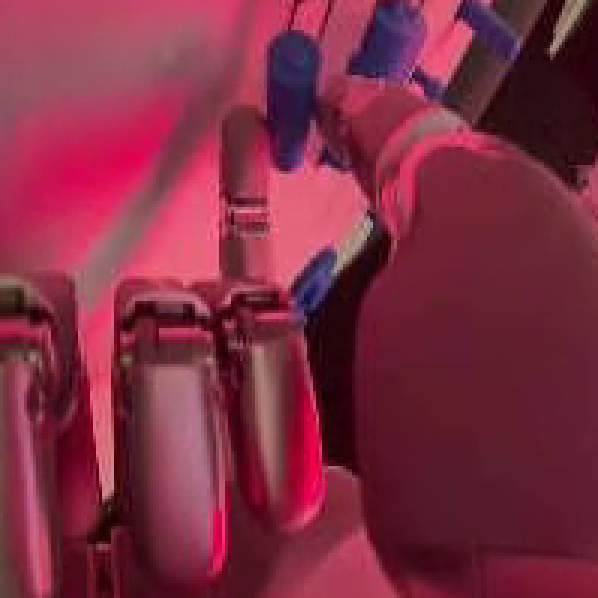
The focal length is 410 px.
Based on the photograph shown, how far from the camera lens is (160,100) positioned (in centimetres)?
10.5

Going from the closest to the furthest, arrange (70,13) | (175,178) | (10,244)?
1. (70,13)
2. (10,244)
3. (175,178)

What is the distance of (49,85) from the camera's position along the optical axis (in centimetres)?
7.6

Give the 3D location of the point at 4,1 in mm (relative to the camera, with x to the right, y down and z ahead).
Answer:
(-57, -43, 56)

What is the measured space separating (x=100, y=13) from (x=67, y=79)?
0.015 meters

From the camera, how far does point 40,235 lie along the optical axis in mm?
101

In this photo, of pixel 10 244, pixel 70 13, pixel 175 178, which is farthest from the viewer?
pixel 175 178

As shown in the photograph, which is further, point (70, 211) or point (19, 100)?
point (70, 211)

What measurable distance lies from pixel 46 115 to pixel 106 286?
6.8cm

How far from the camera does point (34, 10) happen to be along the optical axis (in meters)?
0.062

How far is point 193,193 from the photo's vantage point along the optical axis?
0.482 ft

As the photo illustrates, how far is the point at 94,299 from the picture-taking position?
0.454 ft

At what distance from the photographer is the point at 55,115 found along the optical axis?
0.082 m

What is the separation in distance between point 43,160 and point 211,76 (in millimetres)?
54

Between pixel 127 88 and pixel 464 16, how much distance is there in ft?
0.693

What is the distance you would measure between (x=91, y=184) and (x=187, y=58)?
4.0 cm

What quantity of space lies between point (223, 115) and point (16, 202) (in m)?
0.071

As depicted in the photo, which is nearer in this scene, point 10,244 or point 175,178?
point 10,244

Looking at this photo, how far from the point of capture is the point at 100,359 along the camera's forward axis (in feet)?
0.537

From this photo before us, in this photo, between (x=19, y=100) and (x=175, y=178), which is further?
(x=175, y=178)

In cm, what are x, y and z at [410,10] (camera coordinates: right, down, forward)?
(4.1, -8.5, 13.0)

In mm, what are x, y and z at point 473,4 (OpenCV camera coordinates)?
(106, -142, 204)

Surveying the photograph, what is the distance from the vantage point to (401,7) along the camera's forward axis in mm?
127
